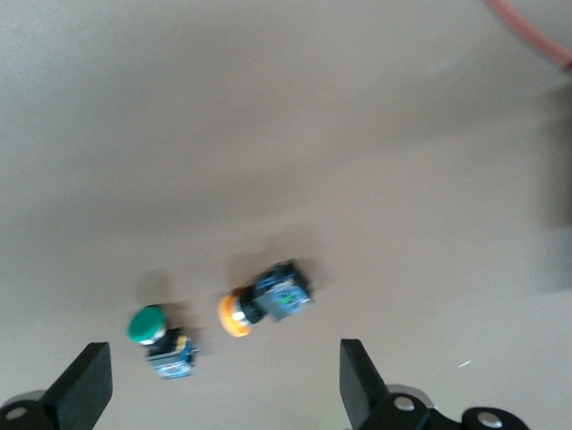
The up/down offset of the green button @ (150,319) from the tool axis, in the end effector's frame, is 7 cm down.
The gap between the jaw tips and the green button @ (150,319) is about 24 cm.
